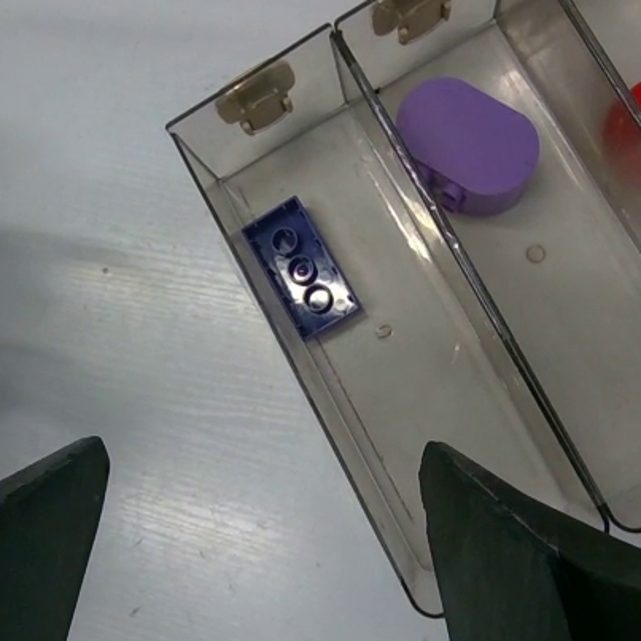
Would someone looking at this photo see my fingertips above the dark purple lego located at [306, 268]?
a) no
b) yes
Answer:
a)
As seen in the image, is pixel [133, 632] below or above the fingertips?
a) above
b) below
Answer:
b)
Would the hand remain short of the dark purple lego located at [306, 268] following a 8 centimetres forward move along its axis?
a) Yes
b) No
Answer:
a)
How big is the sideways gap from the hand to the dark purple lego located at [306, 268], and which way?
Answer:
Right by 0.015 metres.
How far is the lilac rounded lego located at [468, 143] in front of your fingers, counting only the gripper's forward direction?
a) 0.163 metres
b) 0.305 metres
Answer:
a)
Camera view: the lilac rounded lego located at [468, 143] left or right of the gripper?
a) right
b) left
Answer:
a)
